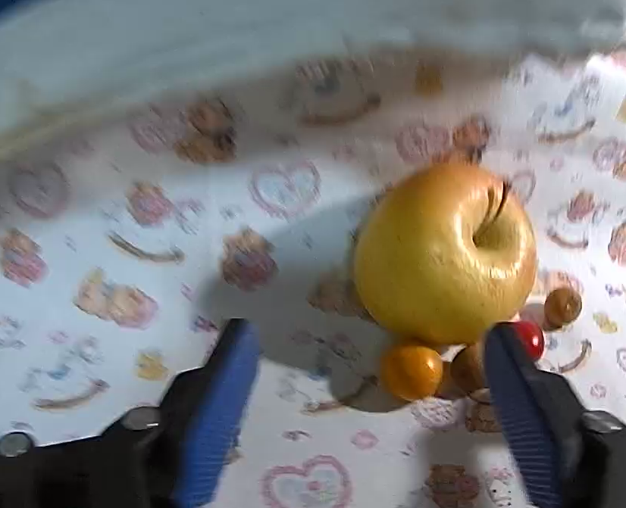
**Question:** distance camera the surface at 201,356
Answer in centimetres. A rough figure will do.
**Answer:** 22 centimetres

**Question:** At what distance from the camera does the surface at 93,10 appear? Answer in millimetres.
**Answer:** 112 millimetres

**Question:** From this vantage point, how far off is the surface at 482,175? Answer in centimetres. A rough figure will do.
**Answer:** 20 centimetres

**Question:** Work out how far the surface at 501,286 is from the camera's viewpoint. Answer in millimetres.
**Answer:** 191 millimetres

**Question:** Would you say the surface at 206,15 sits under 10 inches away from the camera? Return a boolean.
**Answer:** true

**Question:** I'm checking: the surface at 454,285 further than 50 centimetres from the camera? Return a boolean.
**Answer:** false

